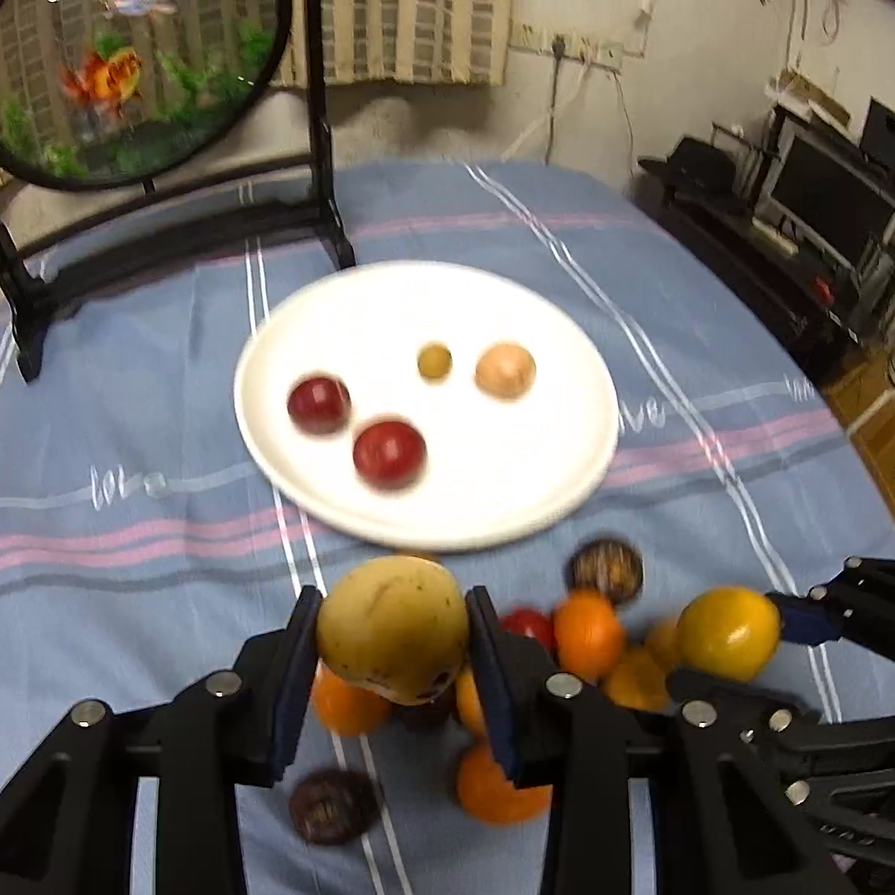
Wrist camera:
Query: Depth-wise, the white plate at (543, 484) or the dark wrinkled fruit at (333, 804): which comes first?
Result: the dark wrinkled fruit
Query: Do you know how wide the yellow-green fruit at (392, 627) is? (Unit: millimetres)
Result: 35 mm
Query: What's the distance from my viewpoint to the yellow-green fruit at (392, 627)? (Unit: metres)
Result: 0.097 m
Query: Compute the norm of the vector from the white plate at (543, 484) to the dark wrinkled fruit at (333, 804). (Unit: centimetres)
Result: 21.3 cm
